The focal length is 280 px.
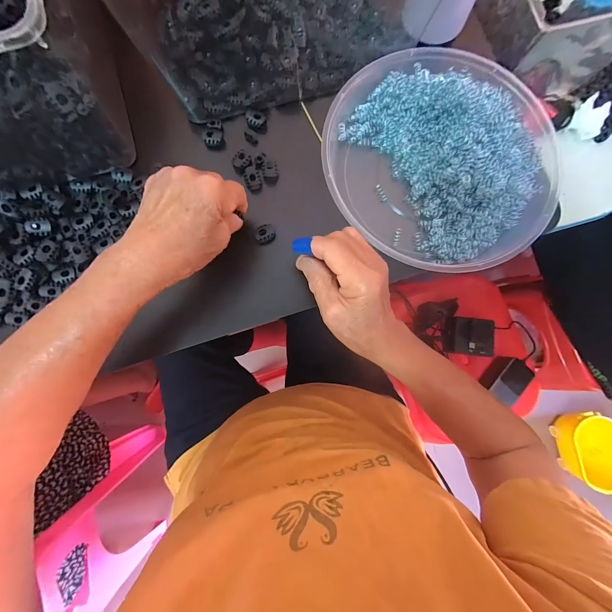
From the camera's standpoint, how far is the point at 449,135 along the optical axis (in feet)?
0.94

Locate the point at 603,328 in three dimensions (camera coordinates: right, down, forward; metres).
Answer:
(0.565, 0.043, 0.525)

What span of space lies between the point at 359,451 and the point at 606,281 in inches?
24.04

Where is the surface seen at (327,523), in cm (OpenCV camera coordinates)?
(1.7, 16.3, 20.9)

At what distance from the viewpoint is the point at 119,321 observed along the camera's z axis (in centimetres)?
18.9

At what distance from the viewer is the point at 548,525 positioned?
188mm

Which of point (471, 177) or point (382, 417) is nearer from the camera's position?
point (471, 177)

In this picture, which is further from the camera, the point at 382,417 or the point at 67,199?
the point at 382,417

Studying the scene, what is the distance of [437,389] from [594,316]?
0.53 metres

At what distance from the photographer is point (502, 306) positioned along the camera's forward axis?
0.59 m

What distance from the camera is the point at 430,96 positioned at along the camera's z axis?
296 mm

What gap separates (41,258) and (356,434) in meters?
0.36

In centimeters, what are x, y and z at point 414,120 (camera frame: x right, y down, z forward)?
(11.8, -20.1, 30.0)

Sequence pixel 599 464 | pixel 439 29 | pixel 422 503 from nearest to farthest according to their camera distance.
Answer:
pixel 422 503, pixel 439 29, pixel 599 464

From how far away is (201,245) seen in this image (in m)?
0.21

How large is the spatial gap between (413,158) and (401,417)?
327 mm

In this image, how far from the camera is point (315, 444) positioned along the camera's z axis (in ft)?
0.94

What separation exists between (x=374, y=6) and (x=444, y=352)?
0.53 metres

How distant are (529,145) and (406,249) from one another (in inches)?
6.56

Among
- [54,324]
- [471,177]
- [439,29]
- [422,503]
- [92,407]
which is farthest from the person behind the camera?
[92,407]

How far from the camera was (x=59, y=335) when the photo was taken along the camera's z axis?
17.6 cm

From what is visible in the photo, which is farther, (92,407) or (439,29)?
(92,407)

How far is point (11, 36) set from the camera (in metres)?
0.16
